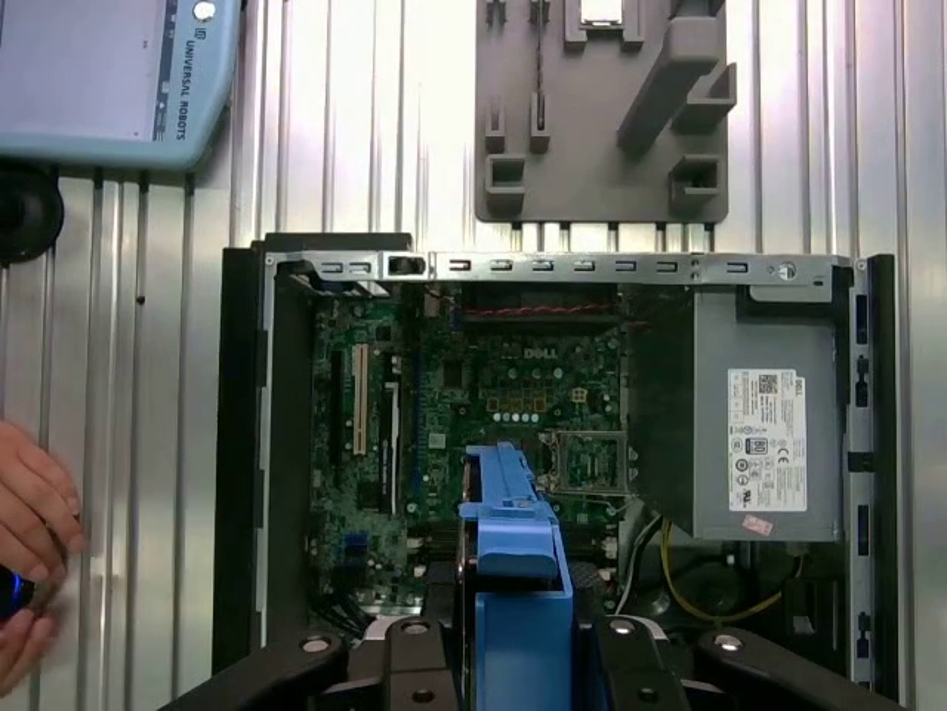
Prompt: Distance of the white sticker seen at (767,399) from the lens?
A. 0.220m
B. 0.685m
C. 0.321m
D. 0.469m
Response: C

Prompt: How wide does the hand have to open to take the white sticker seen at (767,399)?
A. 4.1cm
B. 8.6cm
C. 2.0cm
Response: A

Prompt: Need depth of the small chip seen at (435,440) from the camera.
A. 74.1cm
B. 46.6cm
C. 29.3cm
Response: B

